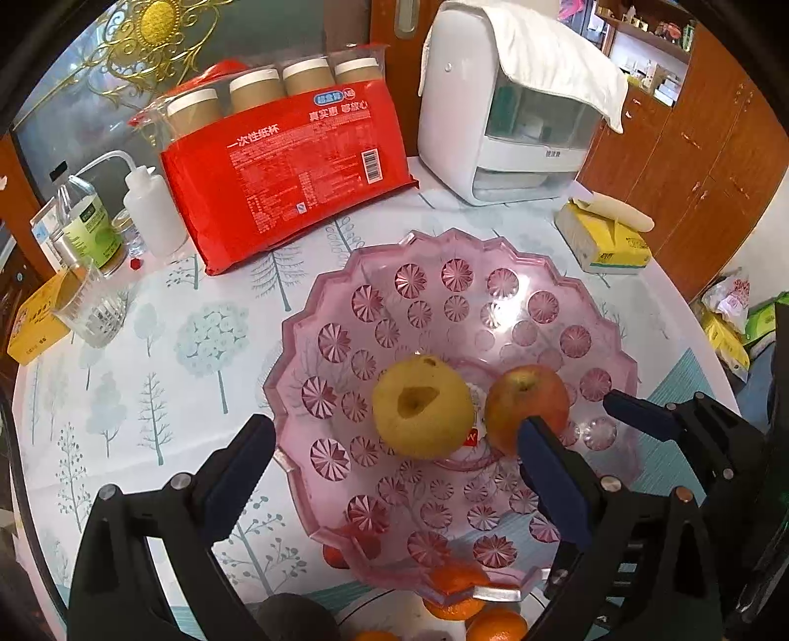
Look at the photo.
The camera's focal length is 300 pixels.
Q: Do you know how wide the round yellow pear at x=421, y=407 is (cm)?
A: 6.4
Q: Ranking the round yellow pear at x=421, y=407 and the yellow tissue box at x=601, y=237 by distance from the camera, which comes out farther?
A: yellow tissue box
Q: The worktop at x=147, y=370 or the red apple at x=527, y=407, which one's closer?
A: red apple
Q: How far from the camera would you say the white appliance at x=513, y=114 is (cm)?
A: 26.6
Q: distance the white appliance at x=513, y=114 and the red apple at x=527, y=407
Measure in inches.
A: 12.7
